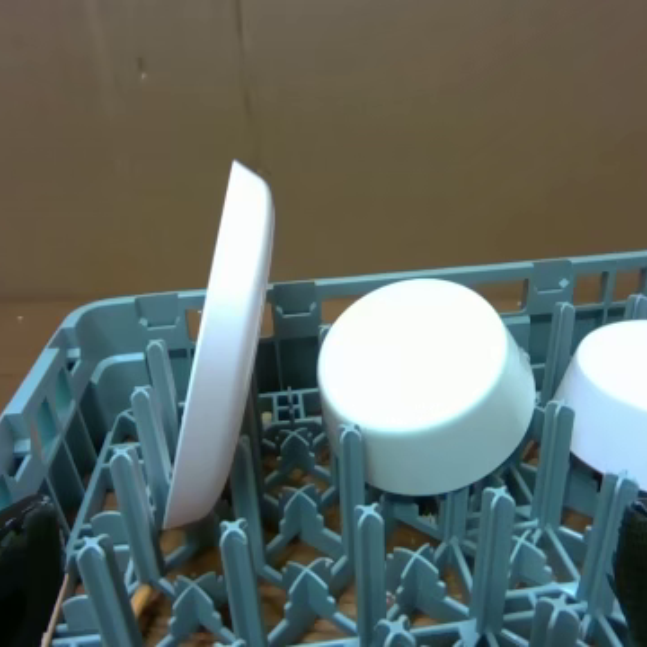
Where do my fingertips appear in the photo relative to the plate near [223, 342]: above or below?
below
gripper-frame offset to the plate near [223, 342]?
4.2 centimetres left, 2.4 centimetres down, 11.8 centimetres forward
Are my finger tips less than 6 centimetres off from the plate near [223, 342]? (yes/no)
no
